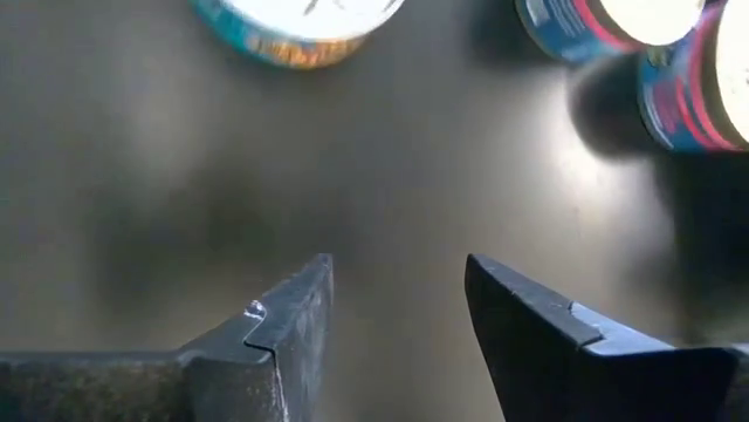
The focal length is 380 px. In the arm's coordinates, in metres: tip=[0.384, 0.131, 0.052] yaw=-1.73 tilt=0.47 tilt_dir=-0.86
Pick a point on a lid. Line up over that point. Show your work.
Lid: at (657, 21)
Going straight down, the gripper lands at: (357, 254)
Gap right in the image ≈ 0.128 m
Gap up in the image ≈ 0.103 m
Image right, in the arm's axes = (cos(yaw), sin(yaw)) = (cos(-1.73), sin(-1.73)) = (-0.159, -0.987)
Image up, in the arm's axes = (-sin(yaw), cos(yaw)) = (0.987, -0.159)
Move = gap right × image right + gap up × image up = 0.128 × (-0.159, -0.987) + 0.103 × (0.987, -0.159) = (0.081, -0.143) m
New position = tip + move = (0.384, 0.131) + (0.081, -0.143) = (0.465, -0.012) m
Distance to move = √(0.081² + (-0.143)²) = 0.164 m
Lined up to begin with (within 0.02 m)? 0.164 ≥ 0.02, so no
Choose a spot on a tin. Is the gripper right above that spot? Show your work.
Tin: at (581, 29)
Going straight down, the gripper lands at: (357, 254)
Gap right in the image ≈ 0.096 m
Gap up in the image ≈ 0.098 m
Image right, in the arm's axes = (cos(yaw), sin(yaw)) = (cos(-1.73), sin(-1.73)) = (-0.159, -0.987)
Image up, in the arm's axes = (-sin(yaw), cos(yaw)) = (0.987, -0.159)
Move = gap right × image right + gap up × image up = 0.096 × (-0.159, -0.987) + 0.098 × (0.987, -0.159) = (0.081, -0.110) m
New position = tip + move = (0.384, 0.131) + (0.081, -0.110) = (0.465, 0.021) m
Distance to move = √(0.081² + (-0.110)²) = 0.137 m
Lined up (within 0.02 m)? 0.137 ≥ 0.02, so no
